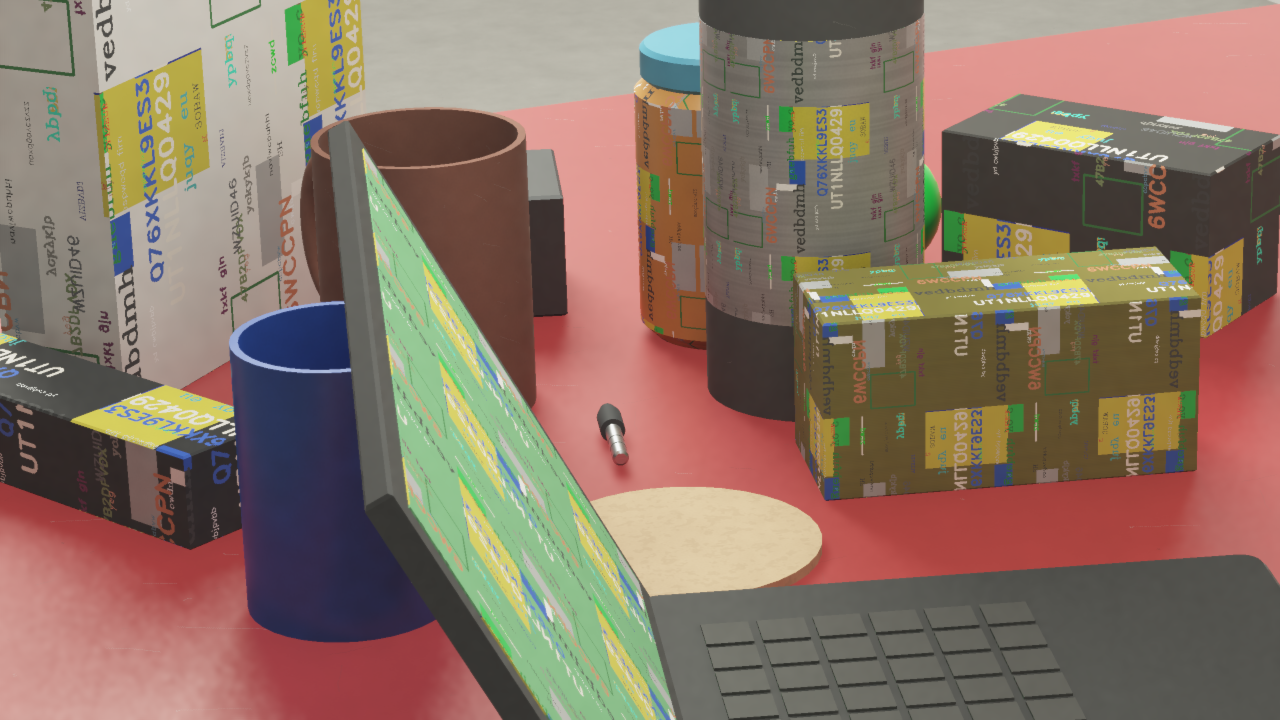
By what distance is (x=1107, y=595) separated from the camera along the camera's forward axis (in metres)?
1.230

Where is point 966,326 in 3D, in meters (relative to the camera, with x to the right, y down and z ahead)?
(0.120, -0.012, 1.330)

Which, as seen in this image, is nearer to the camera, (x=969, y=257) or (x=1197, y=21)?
(x=969, y=257)

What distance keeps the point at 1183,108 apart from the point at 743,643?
2.289 feet

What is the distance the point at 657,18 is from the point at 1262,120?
10.515ft

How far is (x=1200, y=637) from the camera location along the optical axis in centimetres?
119.6

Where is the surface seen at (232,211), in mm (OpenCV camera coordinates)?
(-168, -61, 1494)

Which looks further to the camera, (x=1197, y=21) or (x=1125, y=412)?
(x=1197, y=21)

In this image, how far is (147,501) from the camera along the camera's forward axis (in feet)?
4.356

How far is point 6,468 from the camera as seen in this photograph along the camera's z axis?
4.532ft

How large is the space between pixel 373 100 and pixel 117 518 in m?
3.306

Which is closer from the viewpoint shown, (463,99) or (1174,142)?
(1174,142)

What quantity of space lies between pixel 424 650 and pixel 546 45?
365.6 centimetres

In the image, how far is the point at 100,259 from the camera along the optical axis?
142.3 cm

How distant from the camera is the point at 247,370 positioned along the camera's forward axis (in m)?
1.220

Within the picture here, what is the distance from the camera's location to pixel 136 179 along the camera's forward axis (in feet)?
4.683

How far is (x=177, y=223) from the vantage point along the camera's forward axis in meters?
1.458

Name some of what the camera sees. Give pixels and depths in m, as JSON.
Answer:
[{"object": "coaster", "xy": [710, 539], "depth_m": 1.305}, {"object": "plug", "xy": [613, 432], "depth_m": 1.397}]
